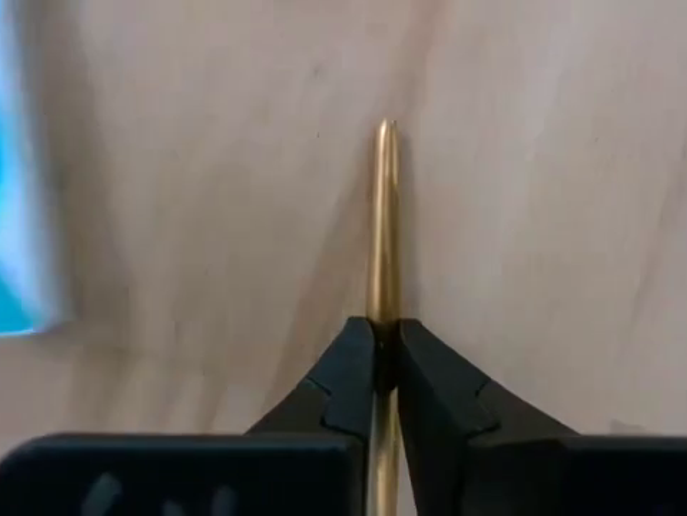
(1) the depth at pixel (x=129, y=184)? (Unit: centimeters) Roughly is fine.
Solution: 9 cm
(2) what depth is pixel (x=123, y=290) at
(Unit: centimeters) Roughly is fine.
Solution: 9 cm
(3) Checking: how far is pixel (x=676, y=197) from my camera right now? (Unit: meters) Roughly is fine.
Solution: 0.11 m
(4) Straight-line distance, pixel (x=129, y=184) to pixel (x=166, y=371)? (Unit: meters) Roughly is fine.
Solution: 0.04 m
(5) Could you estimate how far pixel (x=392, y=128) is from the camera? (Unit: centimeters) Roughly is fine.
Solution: 9 cm
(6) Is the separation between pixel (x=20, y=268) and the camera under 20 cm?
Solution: yes
